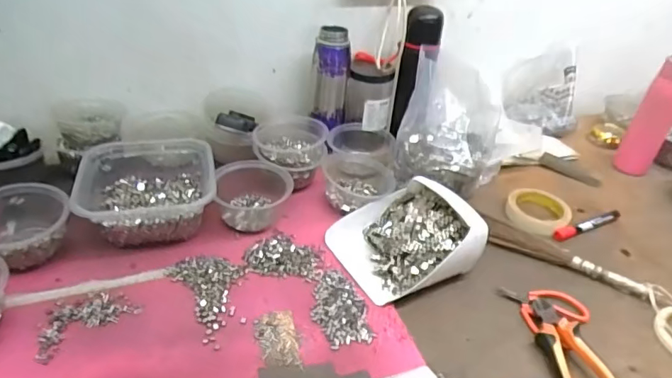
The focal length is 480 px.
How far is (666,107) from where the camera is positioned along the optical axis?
843 mm

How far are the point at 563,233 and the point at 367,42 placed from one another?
46.1cm

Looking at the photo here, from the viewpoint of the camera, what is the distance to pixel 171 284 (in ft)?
1.91

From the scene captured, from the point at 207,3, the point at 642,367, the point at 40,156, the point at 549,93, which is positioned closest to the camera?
the point at 642,367

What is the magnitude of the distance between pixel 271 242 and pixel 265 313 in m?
0.11

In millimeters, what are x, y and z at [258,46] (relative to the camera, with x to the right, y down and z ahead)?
(-134, -246, 834)

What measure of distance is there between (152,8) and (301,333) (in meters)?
0.59

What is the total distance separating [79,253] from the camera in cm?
60.6

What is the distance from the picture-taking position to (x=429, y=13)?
80.5cm

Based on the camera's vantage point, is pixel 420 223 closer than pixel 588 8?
Yes

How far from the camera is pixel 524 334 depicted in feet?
1.89

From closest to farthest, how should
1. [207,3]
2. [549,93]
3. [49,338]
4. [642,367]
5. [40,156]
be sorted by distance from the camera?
[49,338] < [642,367] < [40,156] < [207,3] < [549,93]

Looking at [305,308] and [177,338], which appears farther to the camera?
[305,308]

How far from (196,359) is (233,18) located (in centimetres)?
55.4

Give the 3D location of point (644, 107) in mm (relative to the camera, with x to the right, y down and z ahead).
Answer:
(553, -145, 868)

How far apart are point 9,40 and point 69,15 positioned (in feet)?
0.32

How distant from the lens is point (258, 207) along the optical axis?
708 mm

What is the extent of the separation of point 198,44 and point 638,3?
923mm

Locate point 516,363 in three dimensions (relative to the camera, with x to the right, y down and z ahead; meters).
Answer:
(0.202, 0.196, 0.543)

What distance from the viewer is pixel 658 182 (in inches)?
34.29

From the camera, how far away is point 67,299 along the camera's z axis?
0.55 metres

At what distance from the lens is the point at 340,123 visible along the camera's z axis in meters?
0.86

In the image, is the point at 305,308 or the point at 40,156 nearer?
the point at 305,308
